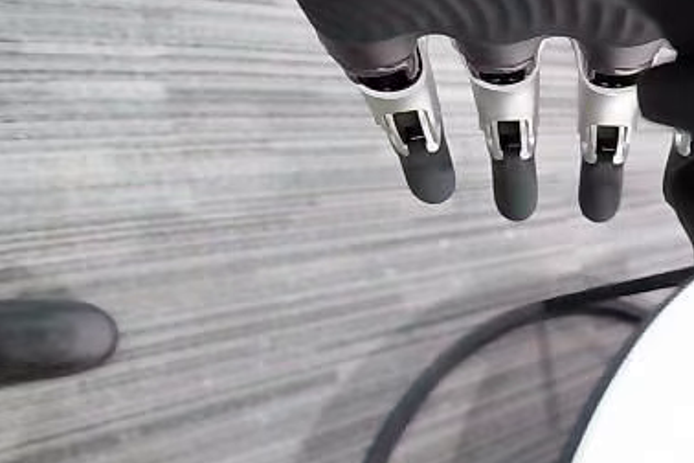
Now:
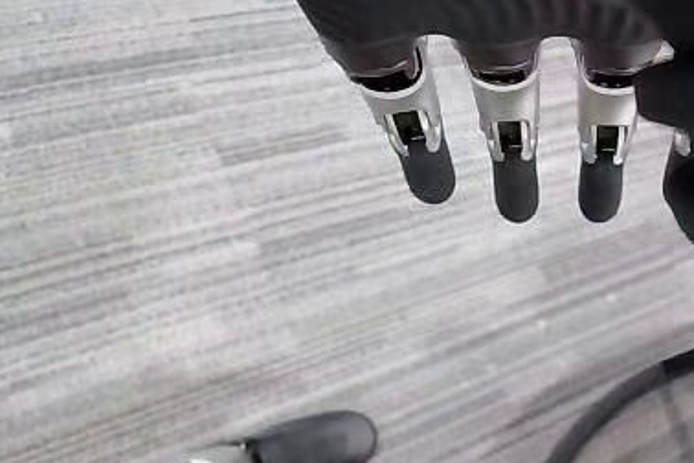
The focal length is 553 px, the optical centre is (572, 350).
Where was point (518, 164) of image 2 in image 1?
on the gripper
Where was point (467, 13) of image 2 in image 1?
on the gripper
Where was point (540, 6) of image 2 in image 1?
on the gripper
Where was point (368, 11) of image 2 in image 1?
on the gripper
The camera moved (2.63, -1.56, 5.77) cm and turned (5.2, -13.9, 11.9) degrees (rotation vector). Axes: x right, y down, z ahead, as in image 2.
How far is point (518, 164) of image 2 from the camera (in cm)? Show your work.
Match in image 1: it moves with the camera, so can't triangulate
Estimated depth ≈ 18.3 cm
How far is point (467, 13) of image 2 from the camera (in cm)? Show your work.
Match in image 1: it moves with the camera, so can't triangulate
Estimated depth ≈ 8.8 cm
